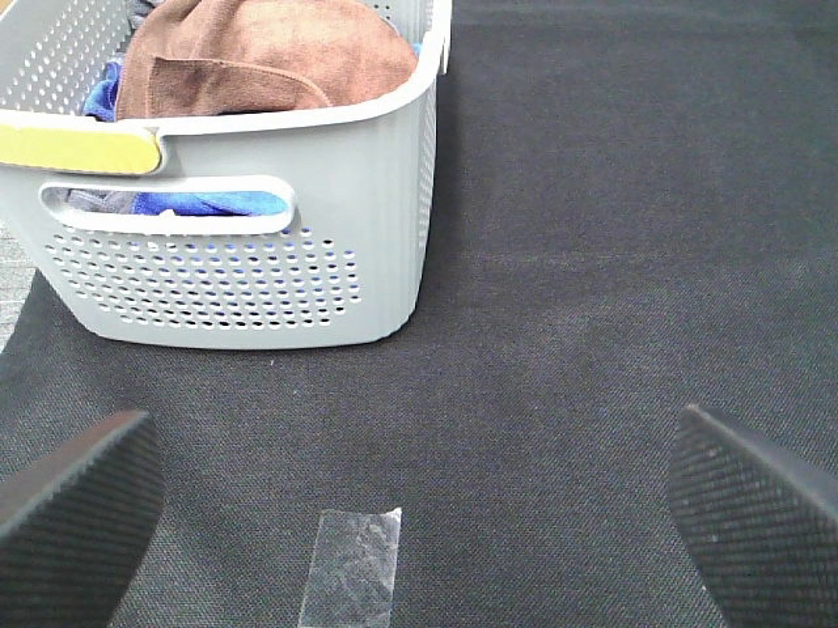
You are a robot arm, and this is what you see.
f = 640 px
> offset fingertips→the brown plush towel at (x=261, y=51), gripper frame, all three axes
10.4 cm left, 6.4 cm up and 38.7 cm forward
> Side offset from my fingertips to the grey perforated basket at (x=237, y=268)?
9.2 cm left
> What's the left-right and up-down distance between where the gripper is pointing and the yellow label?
13.5 cm left and 3.3 cm up
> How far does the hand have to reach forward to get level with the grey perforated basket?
22.6 cm
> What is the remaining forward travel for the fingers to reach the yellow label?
16.8 cm
